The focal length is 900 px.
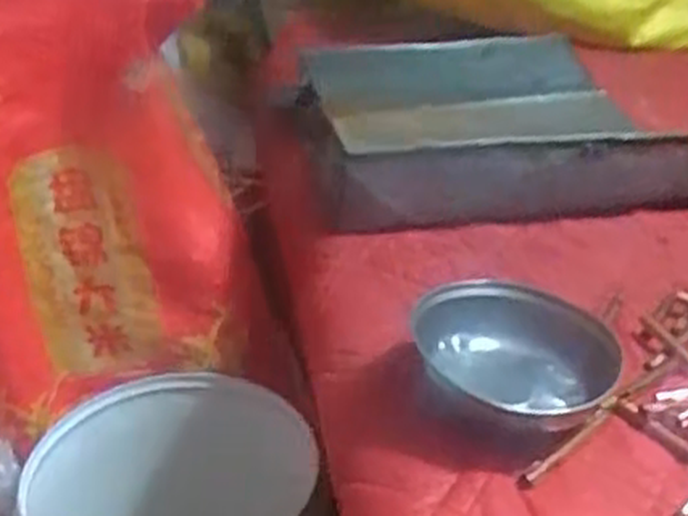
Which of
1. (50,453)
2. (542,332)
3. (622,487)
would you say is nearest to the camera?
(622,487)

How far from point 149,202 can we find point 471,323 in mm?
406

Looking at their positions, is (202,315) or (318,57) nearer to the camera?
(202,315)

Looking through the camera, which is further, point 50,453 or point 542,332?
point 50,453

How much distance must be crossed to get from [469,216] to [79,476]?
0.463 meters

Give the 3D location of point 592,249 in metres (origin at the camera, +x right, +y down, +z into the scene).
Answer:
(0.210, -0.007, 0.755)

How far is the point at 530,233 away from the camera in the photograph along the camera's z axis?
80.7 centimetres

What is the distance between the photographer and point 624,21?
3.659 ft

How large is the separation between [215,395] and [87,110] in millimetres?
318

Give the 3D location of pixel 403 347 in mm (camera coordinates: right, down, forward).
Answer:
(43, 65, 653)

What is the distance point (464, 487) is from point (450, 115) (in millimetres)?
589

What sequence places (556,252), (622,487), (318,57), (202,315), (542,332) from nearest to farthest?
(622,487) < (542,332) < (556,252) < (202,315) < (318,57)

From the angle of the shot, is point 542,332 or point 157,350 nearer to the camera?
point 542,332

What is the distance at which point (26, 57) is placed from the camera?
67.0 cm

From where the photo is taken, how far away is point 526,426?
550 millimetres

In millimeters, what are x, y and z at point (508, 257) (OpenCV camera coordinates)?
(144, -1, 784)

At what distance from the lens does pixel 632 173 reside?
79.7 cm

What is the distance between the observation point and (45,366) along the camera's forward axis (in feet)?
3.103

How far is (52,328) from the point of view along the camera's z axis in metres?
0.941

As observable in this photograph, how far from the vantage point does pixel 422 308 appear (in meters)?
0.648

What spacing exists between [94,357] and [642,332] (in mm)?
564

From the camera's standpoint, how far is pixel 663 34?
1.176 meters

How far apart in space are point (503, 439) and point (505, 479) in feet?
0.083
